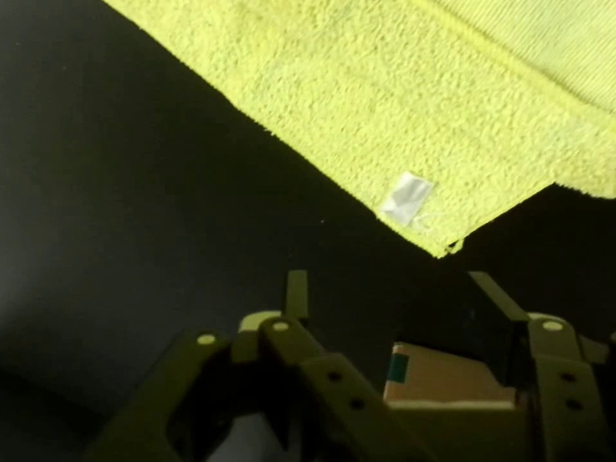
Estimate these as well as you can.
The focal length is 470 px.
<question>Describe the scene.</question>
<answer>A yellow, fluffy cloth with a small white tag near its corner lies on a dark surface. Dark gripper parts are in the foreground, and part of a brown, box-like object with a green patch shows between them.</answer>
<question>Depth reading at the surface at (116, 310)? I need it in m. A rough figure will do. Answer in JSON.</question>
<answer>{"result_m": 0.48}</answer>
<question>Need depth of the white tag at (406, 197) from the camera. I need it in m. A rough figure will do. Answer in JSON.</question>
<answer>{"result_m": 0.29}</answer>
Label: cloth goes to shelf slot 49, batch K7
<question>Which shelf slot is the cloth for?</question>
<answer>Slot 49</answer>
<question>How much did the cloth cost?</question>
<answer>The photo doesn't show what the cloth cost, so I can't tell.</answer>
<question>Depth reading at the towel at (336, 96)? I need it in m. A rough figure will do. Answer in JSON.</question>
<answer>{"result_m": 0.26}</answer>
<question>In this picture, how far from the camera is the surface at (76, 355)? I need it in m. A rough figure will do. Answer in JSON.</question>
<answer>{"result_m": 0.54}</answer>
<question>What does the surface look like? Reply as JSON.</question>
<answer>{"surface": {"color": "black", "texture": "smooth"}}</answer>
